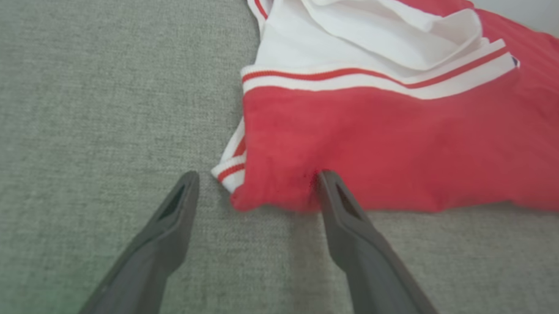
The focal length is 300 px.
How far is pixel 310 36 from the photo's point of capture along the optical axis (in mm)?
165

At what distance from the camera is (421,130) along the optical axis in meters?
0.14

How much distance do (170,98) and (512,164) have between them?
168 millimetres

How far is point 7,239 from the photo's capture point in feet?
0.26

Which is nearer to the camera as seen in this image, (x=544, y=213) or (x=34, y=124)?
(x=34, y=124)

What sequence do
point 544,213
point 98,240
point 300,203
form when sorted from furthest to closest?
point 544,213
point 300,203
point 98,240

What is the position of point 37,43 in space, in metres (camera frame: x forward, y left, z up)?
(0.121, 0.105, 0.050)

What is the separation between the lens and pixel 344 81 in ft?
0.46

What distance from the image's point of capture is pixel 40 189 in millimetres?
88

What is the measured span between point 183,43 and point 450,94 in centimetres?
13.8

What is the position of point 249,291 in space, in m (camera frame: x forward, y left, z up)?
(0.092, 0.009, -0.043)

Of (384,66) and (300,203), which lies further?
(384,66)

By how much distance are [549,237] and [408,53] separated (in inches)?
4.58

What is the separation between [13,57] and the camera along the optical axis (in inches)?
4.45

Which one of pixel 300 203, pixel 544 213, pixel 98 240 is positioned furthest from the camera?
pixel 544 213

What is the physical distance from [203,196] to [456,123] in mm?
126

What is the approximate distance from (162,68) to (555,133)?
0.22 m

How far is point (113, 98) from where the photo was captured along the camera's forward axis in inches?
4.55

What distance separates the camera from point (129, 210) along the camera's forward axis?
9.4 centimetres

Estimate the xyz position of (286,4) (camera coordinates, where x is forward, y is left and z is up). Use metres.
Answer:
(0.175, -0.004, 0.088)

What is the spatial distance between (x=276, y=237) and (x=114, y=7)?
0.14 m

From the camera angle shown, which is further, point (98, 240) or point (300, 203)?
point (300, 203)

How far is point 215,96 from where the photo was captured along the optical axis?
13.2 cm
